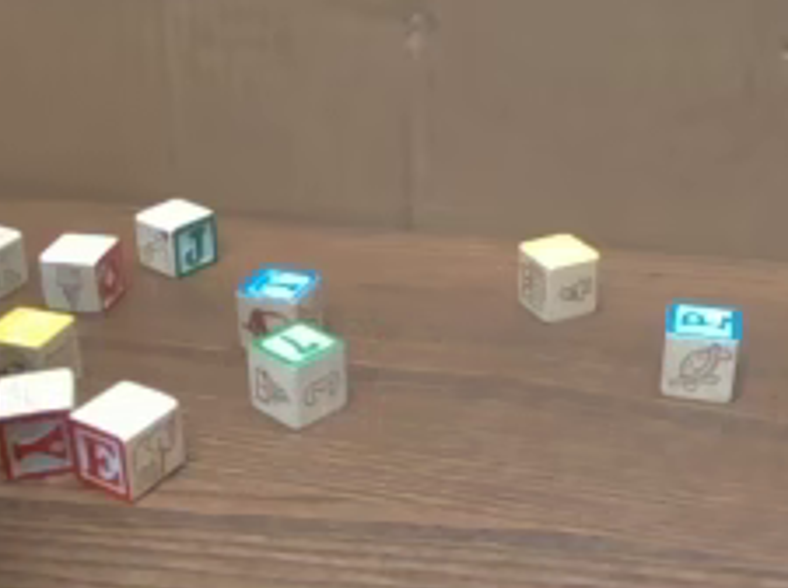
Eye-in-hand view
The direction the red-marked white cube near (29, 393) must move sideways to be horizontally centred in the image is right.
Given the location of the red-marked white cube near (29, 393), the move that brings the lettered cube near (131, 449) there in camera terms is 4.4 cm left, 1.8 cm up and 2.1 cm forward.
